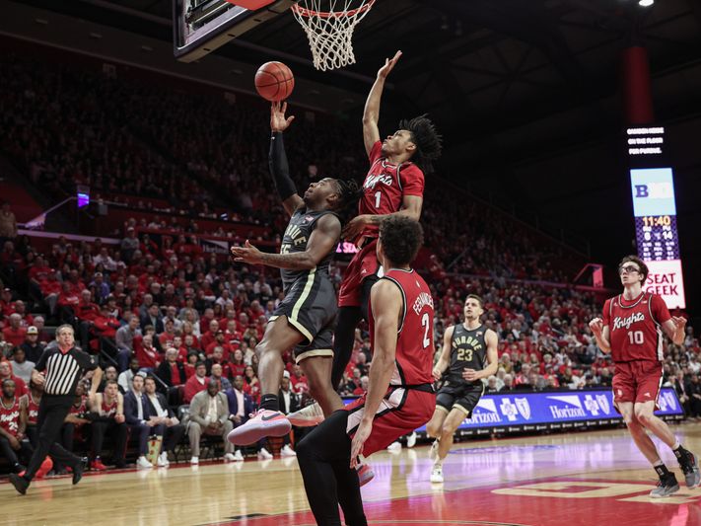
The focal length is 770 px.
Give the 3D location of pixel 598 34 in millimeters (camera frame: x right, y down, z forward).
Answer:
(8328, -7668, 25959)

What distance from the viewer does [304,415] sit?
507cm

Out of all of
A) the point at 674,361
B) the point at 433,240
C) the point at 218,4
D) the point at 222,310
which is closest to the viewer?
the point at 218,4

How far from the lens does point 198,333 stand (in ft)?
47.7

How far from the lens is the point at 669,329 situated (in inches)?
267

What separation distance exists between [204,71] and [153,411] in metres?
18.5

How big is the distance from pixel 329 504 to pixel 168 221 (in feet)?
55.6

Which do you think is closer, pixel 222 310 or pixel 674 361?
pixel 222 310

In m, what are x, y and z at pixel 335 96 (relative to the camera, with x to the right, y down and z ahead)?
(-0.59, -6.59, 30.59)

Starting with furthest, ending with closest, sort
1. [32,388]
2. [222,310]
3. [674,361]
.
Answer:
[674,361] → [222,310] → [32,388]

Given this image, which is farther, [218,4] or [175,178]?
[175,178]

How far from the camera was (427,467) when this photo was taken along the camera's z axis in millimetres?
10044

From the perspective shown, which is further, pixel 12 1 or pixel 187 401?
pixel 12 1

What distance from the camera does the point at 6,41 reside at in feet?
77.8

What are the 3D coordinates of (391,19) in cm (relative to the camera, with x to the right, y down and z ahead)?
(136, -802, 2547)

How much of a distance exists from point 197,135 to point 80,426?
15.5 m

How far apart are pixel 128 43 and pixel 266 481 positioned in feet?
66.6

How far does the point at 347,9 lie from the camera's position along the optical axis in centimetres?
804

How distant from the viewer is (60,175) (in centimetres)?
2029

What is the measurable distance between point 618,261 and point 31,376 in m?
25.6

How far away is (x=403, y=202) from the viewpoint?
546cm

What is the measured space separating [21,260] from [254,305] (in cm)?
473

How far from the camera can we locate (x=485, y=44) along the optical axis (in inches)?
1065
